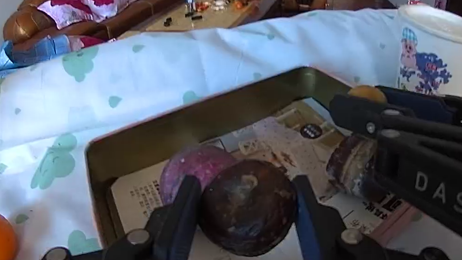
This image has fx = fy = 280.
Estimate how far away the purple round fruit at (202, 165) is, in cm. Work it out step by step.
Actual span ~ 4.4 cm
Edges: (159, 183), (230, 154)
Span in the image = sqrt((230 - 159)**2 + (183 - 154)**2) = 77 px
Depth = focal length * actual span / span in the image = 280 * 4.4 / 77 = 16.0 cm
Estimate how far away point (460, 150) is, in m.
0.066
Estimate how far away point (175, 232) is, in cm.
8.1
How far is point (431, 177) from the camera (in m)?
0.064
